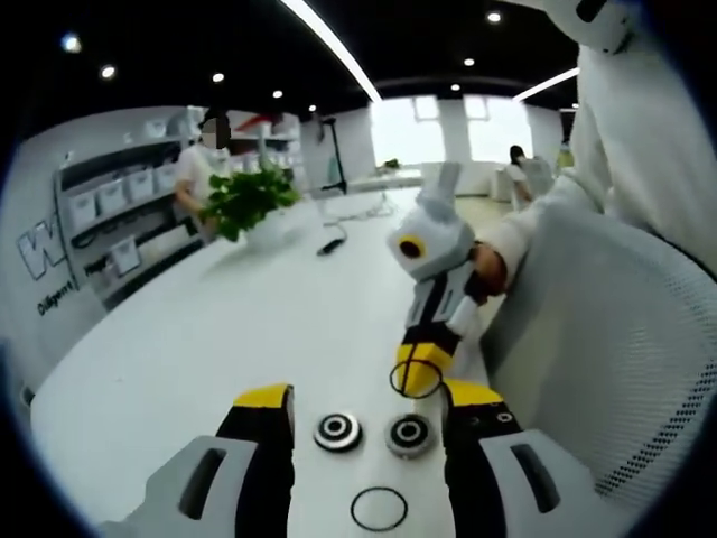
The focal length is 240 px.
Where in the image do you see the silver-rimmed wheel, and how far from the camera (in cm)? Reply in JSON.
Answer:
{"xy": [411, 436], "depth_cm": 16.3}

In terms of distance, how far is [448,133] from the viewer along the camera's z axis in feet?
13.948

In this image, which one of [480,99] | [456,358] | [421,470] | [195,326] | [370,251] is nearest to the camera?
[421,470]

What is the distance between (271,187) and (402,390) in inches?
27.21

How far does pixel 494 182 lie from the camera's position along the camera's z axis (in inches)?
157.67

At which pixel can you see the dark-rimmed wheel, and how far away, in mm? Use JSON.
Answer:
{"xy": [337, 432], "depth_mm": 175}

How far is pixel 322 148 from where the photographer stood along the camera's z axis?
4.706 meters

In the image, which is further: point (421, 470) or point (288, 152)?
point (288, 152)

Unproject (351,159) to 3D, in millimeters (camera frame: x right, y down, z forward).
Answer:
(-288, -2580, 4889)

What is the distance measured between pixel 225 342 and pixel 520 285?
0.435 meters

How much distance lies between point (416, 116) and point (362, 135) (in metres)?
1.270

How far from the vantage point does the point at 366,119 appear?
14.650 ft

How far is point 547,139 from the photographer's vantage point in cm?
358.7

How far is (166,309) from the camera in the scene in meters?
0.473

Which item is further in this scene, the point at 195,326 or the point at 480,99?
the point at 480,99

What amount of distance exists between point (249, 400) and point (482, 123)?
5.741 metres

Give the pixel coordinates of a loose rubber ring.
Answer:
[380, 510]

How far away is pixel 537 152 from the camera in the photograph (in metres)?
3.849

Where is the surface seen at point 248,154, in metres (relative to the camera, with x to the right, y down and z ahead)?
(-1.704, -1.781, 2.884)

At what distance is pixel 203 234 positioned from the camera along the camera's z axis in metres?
1.934
